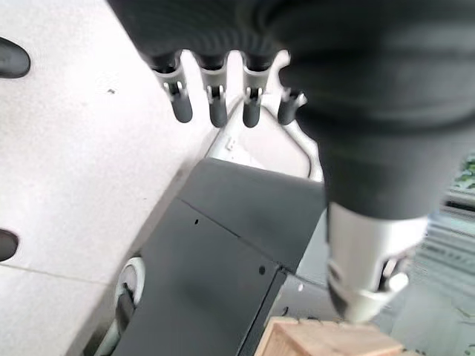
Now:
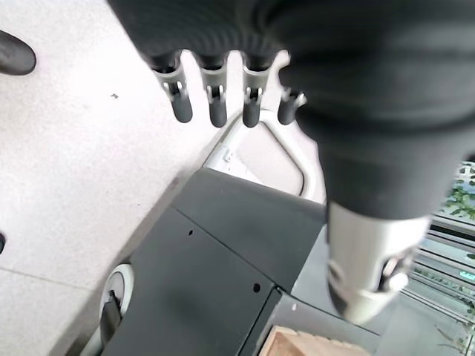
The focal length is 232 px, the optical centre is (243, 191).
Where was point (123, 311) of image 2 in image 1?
[136, 302]
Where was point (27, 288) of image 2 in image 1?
[44, 285]
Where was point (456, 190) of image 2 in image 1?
[470, 164]
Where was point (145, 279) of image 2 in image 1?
[155, 270]
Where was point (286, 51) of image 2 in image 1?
on the gripper
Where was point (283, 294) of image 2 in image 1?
[288, 274]
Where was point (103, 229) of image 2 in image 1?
[112, 224]
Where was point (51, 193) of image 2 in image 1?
[59, 193]
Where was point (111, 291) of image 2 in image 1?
[124, 284]
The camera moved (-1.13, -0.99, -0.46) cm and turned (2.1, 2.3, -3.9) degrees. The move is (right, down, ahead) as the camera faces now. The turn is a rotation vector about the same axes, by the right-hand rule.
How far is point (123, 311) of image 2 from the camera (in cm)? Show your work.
Match in image 1: (136, 302)
Lens distortion: small
Without the rotation = (136, 302) rotated by (-2.1, -2.3, 3.9) degrees = (114, 307)
Shift in x = 114 − 123 = -9 px, too small to triangulate
Depth by eye ≈ 40.2 cm
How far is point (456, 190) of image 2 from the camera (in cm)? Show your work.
Match in image 1: (470, 164)
Lens distortion: small
Without the rotation = (470, 164) rotated by (-2.1, -2.3, 3.9) degrees = (453, 188)
Shift in x = 453 − 456 = -3 px, too small to triangulate
Depth by eye ≈ 116.0 cm
